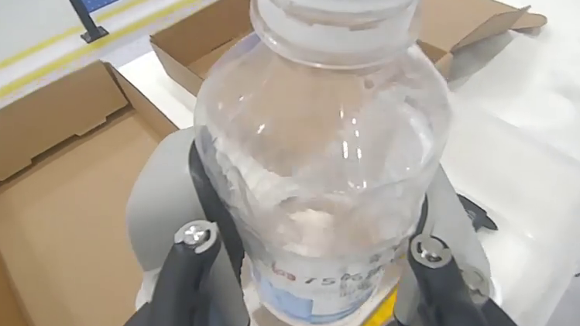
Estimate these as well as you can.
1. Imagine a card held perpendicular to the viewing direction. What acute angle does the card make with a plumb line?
52 deg
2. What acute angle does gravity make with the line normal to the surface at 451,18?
15 deg
